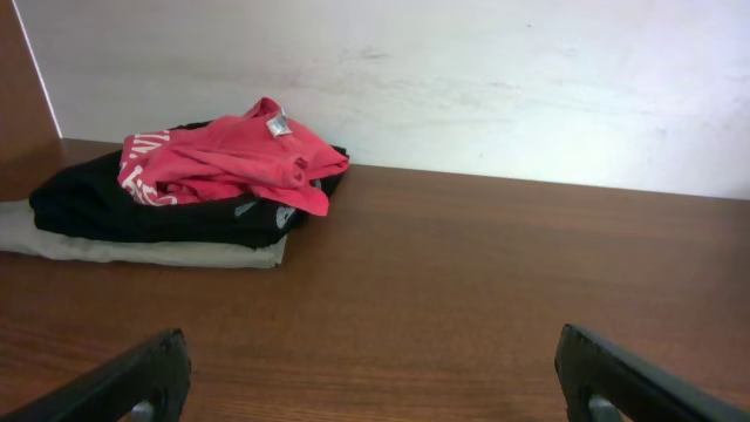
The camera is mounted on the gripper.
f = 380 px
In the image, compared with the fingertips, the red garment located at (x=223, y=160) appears higher.
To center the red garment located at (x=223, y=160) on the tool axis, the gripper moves 16 cm left and 5 cm down.
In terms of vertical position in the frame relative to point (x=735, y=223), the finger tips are further down.
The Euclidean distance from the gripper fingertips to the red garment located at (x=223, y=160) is 36 cm.
